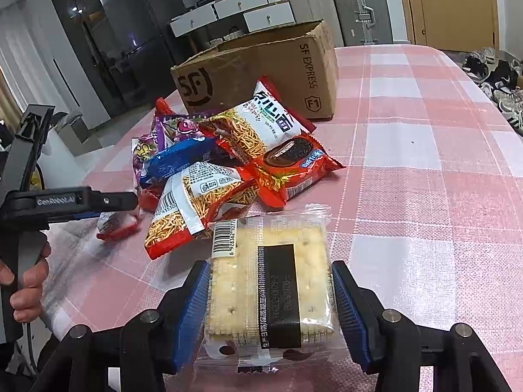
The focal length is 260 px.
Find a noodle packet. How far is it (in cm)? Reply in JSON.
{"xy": [202, 194], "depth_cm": 19.0}
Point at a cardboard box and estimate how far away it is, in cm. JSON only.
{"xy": [295, 55], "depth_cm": 26.8}
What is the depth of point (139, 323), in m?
0.067
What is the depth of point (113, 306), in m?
0.206
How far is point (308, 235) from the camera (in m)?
0.119
